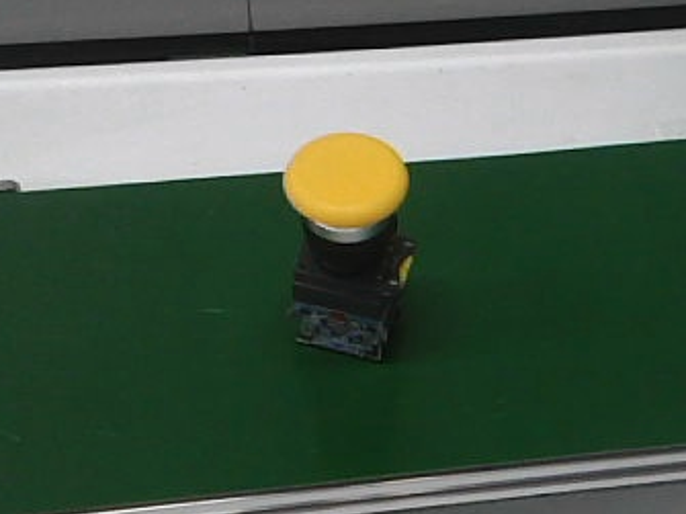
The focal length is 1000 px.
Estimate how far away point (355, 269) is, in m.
0.318
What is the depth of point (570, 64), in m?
0.561
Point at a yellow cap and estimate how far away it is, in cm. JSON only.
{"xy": [345, 181], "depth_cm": 29.2}
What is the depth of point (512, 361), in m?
0.357
